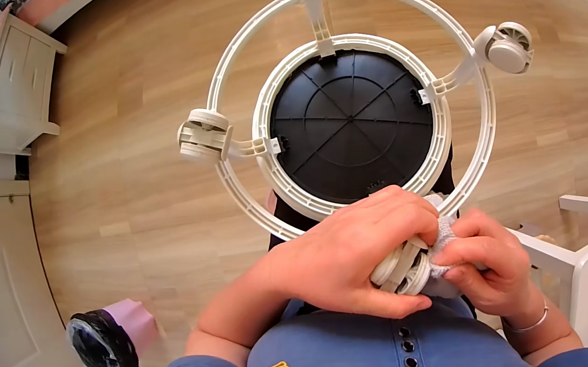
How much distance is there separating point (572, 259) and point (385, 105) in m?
0.47

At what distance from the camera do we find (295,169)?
13.82 inches

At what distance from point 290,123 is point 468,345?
314mm

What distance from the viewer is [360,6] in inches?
30.48

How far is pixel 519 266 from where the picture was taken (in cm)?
14.7

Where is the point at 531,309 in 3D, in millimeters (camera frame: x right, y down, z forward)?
(206, 123, 172)

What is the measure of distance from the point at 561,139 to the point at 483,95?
937 mm

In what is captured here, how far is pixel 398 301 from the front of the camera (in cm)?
17.2

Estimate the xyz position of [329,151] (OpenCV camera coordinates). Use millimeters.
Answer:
(42, -39, 339)

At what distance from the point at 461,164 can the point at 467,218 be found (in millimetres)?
701

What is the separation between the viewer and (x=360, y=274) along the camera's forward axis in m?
0.17

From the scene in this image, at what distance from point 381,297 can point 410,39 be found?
84.7 cm

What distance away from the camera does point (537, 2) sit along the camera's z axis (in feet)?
2.34

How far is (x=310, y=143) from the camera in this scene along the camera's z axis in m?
0.35

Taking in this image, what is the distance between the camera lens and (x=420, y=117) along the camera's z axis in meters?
0.32

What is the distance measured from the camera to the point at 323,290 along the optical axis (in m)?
0.18

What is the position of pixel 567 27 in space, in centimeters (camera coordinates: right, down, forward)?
(123.5, -75.8, 71.1)

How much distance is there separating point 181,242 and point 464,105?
3.251 ft
